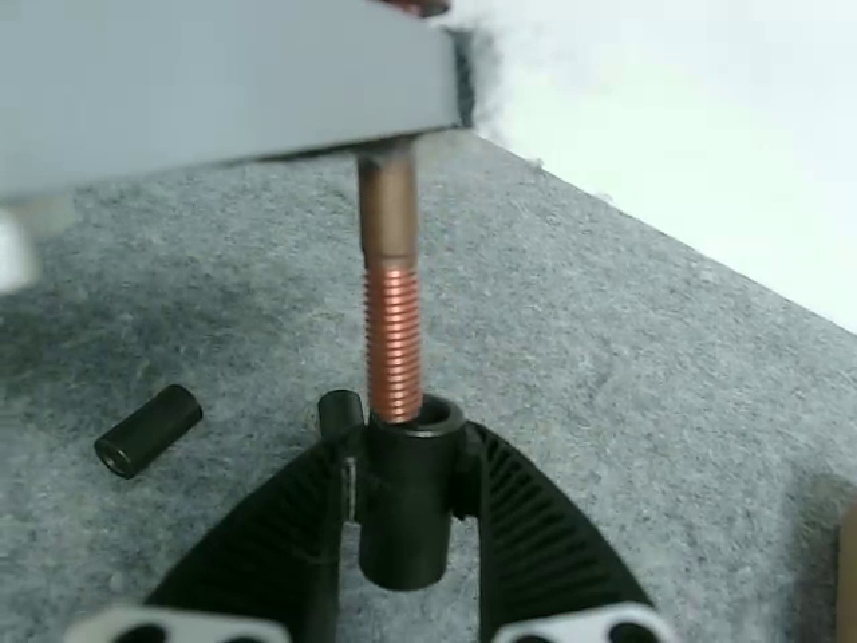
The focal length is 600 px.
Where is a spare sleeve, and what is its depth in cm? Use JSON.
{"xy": [147, 430], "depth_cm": 21.6}
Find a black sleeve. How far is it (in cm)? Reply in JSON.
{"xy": [406, 503], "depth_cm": 11.7}
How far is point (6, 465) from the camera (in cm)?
20.6
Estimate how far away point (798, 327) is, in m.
0.40
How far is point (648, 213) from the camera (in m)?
0.46
